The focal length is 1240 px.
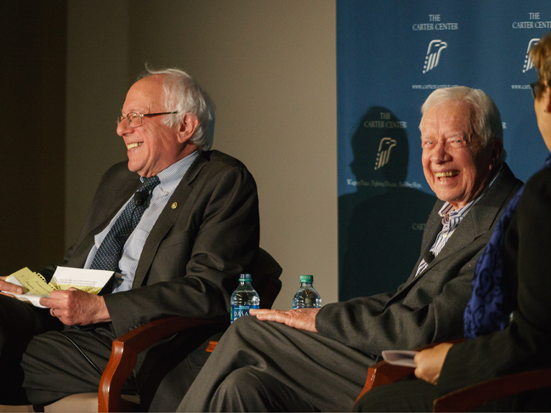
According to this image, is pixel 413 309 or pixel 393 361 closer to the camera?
pixel 393 361

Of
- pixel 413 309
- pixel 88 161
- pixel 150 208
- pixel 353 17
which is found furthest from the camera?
pixel 88 161

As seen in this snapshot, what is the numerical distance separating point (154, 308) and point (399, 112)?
2412 mm

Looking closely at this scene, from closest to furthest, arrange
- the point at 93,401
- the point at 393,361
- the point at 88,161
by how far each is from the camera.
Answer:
the point at 393,361, the point at 93,401, the point at 88,161

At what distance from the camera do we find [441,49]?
21.0 ft

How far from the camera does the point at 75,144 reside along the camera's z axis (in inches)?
352

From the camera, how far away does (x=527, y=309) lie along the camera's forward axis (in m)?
2.40

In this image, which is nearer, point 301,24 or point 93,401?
point 93,401

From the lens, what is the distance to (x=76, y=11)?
352 inches

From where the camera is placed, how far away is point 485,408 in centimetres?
260

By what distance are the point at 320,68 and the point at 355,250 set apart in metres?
1.23

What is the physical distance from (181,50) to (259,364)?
4677mm

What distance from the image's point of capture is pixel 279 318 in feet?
13.3

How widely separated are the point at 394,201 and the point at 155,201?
155 centimetres

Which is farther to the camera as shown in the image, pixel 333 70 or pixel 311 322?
pixel 333 70

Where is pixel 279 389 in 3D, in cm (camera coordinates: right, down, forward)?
(1, 56, 380)

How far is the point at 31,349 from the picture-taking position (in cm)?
481

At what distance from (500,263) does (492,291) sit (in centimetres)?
7

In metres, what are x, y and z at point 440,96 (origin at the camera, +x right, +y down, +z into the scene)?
(0.60, -0.40, 4.48)

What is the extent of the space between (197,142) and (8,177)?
3.05 meters

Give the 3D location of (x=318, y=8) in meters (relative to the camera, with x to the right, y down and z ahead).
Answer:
(0.26, -1.18, 7.38)

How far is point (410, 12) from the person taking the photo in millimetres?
6519

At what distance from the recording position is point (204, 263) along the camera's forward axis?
4882mm
